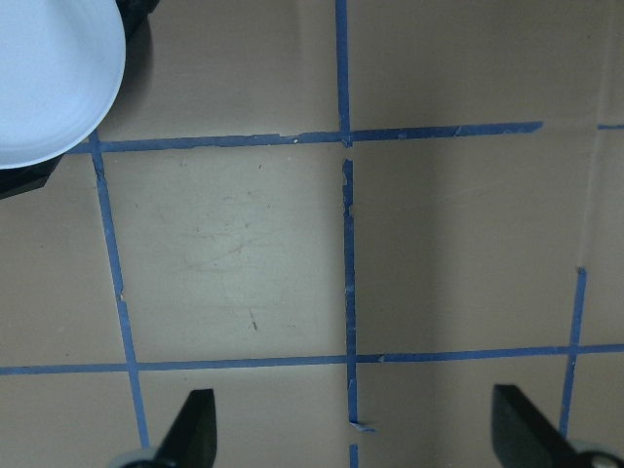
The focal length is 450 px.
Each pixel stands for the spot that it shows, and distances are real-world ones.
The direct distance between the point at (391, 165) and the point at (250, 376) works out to 27.4 centimetres.
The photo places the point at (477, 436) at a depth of 52.0 centimetres.
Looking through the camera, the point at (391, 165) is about 43.4 centimetres away.
